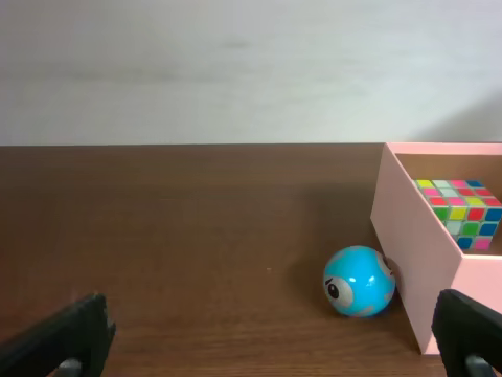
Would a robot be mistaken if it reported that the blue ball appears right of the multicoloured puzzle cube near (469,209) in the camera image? Yes.
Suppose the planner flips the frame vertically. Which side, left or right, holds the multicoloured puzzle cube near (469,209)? Right.
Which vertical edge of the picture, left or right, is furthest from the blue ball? Left.
